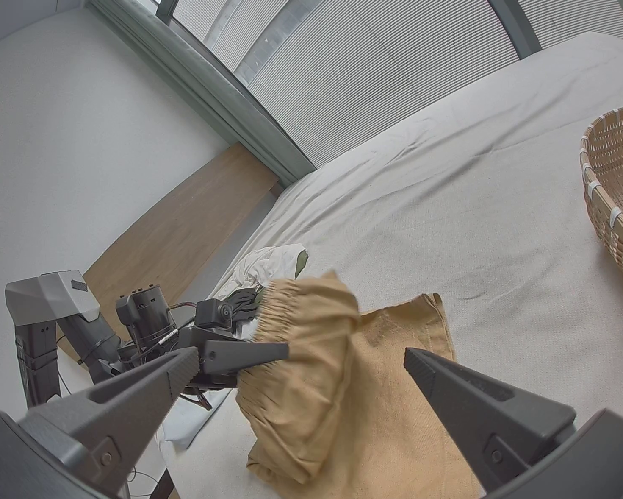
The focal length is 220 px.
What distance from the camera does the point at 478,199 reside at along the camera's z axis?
0.987 feet

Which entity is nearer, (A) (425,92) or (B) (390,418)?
(B) (390,418)

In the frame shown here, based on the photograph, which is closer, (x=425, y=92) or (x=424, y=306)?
(x=424, y=306)

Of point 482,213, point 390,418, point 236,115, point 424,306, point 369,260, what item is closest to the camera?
point 390,418

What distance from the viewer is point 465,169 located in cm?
36.5

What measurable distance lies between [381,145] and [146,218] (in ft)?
3.629

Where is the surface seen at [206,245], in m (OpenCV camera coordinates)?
(-0.529, -0.017, 1.041)

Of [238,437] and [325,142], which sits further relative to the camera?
[325,142]

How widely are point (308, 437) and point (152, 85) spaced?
1.806m

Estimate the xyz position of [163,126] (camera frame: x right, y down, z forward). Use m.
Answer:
(-0.887, -0.736, 1.037)

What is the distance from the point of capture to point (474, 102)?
518 millimetres

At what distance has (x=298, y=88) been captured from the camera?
3.545 ft

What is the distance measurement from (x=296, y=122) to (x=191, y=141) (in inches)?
26.53

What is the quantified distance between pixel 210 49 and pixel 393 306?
1.751 meters

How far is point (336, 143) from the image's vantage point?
1240 millimetres

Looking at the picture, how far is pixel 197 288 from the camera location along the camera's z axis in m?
0.978

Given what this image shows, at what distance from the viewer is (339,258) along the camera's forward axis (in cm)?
47.4

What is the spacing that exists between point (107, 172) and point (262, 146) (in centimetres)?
91.0

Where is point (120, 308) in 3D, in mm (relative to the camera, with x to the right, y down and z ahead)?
(-191, 61, 172)

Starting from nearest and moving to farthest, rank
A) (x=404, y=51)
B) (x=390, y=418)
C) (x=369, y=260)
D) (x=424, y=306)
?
(x=390, y=418) < (x=424, y=306) < (x=369, y=260) < (x=404, y=51)

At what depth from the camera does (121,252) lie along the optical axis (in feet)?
2.523

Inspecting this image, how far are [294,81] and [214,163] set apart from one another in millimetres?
678

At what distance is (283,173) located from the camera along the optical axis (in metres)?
1.409
